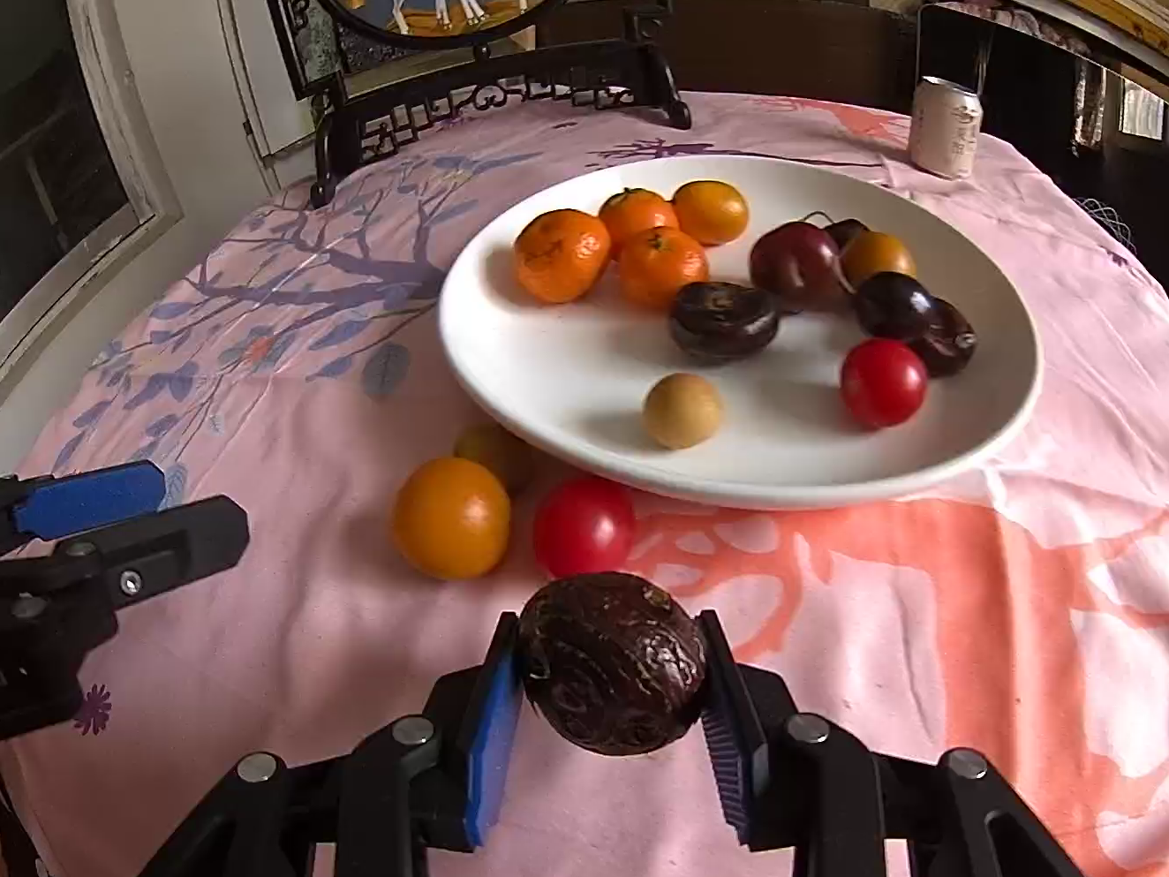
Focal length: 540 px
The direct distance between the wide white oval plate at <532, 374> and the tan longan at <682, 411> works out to 2.7 in.
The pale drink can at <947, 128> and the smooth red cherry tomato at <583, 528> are 18.3 in apart.
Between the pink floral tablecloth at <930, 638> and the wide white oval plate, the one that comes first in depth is the pink floral tablecloth.
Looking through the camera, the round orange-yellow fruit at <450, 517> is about 5.6 in away.
